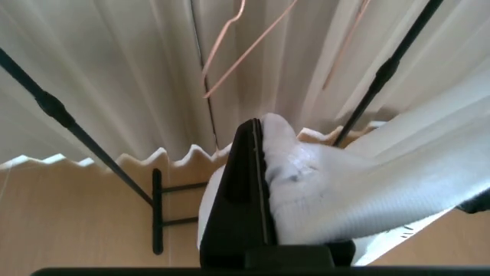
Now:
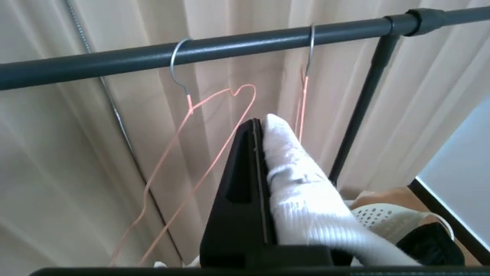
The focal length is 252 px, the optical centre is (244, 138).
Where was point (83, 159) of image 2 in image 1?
[142, 19]
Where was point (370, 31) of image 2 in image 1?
out of view
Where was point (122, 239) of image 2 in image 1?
[168, 114]
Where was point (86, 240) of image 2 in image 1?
[138, 109]
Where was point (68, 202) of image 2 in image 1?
[126, 65]
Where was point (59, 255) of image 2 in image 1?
[115, 119]
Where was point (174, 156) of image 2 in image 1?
[228, 30]
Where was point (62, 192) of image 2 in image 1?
[121, 53]
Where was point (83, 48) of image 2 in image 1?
out of view
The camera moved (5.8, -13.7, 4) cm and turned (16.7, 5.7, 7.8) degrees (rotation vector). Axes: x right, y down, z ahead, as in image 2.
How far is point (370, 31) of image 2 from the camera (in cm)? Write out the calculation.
Match in image 1: out of view, so can't triangulate
Depth by eye ≈ 32.9 cm
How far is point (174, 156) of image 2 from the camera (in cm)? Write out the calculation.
Match in image 1: (228, 30)
Lens distortion: small
Corrected for the turn = (228, 30) rotated by (-16.7, -5.7, -7.8) degrees = (196, 113)
Disparity in y = 113 − 156 = -43 px
Pixels from centre = 113 − 138 = -25 px
Depth = (focal length × move down − pixels from centre × move ahead) ÷ disparity = (252 × (-13.7) − (-25) × 4) ÷ (-43) = (-3452.4 − (-100)) ÷ (-43) = -3352.4 ÷ (-43) = 78.0 cm
